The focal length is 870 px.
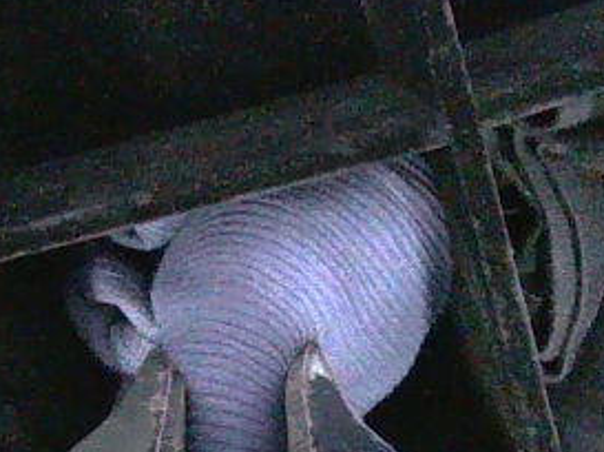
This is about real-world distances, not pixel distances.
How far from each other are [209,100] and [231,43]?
1.2cm

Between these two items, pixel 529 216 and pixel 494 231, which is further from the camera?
pixel 529 216

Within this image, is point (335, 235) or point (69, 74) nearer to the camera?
point (335, 235)

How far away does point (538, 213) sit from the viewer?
0.147 metres

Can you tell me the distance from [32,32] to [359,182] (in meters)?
0.077

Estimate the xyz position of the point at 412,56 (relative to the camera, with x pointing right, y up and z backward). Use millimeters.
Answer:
(16, 25, -133)

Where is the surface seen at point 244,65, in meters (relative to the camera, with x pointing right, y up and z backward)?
(-0.012, 0.032, -0.175)

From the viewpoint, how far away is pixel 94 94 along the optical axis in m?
0.175

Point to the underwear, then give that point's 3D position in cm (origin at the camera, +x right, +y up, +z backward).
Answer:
[282, 282], at (-0.3, -0.9, -13.3)

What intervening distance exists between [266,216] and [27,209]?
38 mm

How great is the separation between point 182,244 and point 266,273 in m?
0.017

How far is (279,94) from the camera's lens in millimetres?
177

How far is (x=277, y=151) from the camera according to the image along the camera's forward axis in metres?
0.128

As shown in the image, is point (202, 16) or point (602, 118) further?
point (202, 16)

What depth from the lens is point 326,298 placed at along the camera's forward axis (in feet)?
0.443

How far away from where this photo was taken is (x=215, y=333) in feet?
0.422

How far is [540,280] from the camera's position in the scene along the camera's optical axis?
0.493ft

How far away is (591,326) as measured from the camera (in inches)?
6.08

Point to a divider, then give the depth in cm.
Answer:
(403, 105), 13.4 cm
